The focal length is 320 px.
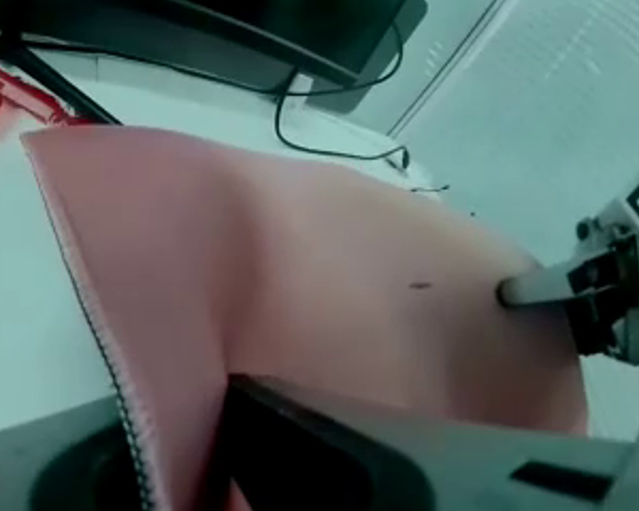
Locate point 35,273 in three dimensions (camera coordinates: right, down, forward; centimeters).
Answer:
(-14.9, 1.4, 12.8)

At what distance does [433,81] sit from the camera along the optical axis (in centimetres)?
68.8

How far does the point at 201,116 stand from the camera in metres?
0.317

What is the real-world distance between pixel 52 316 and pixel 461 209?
2.433 feet

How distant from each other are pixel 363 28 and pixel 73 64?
0.295 meters

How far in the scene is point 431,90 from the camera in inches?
27.58

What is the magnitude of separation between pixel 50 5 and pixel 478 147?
30.20 inches

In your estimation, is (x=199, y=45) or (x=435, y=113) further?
(x=435, y=113)

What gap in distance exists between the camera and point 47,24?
19.6cm

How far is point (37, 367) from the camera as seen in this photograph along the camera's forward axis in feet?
0.364

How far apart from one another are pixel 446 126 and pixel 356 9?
540 mm

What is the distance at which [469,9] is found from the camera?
55.7 centimetres

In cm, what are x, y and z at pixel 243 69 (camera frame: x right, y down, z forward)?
(-8.9, -25.3, 38.7)

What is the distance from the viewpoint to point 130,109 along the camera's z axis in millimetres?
253

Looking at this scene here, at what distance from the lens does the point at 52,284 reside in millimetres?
133

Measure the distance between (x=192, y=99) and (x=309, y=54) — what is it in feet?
0.519

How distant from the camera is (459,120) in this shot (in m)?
0.694

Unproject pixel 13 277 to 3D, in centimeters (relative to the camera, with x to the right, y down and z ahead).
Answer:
(-15.5, 1.6, 11.8)

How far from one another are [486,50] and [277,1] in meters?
0.633
